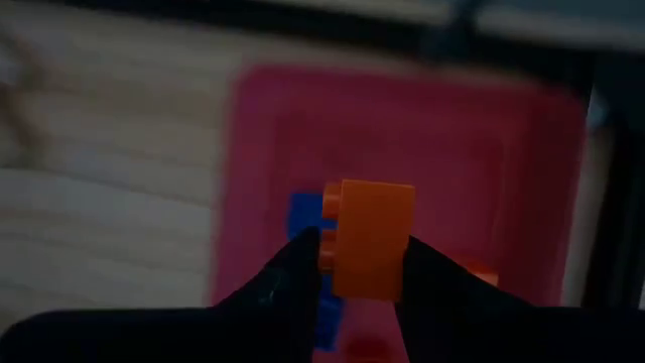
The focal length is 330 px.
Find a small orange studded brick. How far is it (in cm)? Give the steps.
Pixel: (368, 240)
Endpoints: (361, 298), (371, 181)
Span in the image = √((371 - 361)² + (298 - 181)²) = 117 px
Real span ≈ 3.1 cm
Depth = focal length · real span / span in the image = 330 · 3.1 / 117 = 8.7 cm
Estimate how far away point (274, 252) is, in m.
0.248
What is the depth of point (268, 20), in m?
0.237
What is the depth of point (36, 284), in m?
0.263
